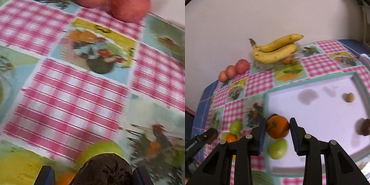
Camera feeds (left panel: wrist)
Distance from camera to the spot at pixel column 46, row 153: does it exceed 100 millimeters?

Yep

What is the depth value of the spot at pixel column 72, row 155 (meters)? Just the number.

0.219

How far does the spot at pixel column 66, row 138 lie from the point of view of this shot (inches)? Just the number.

9.0

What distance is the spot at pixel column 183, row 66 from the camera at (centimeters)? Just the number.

36.5

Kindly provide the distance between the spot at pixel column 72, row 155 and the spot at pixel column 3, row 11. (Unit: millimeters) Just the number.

266

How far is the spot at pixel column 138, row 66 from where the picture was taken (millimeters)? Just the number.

320

